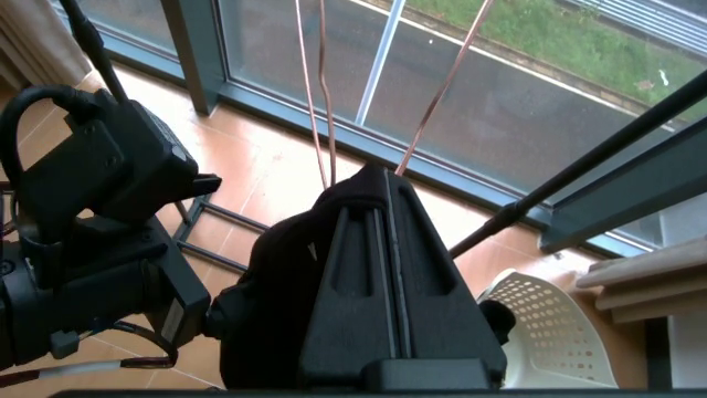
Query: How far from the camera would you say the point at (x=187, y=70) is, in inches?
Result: Roughly 48.2 inches from the viewpoint.
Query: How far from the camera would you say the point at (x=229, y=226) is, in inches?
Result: Roughly 49.5 inches from the viewpoint.
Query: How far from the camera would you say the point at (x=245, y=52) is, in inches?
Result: Roughly 51.7 inches from the viewpoint.
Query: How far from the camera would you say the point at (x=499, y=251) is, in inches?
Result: Roughly 55.8 inches from the viewpoint.
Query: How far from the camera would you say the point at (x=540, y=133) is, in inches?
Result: Roughly 47.1 inches from the viewpoint.
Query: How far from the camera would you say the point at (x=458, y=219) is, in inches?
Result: Roughly 56.8 inches from the viewpoint.
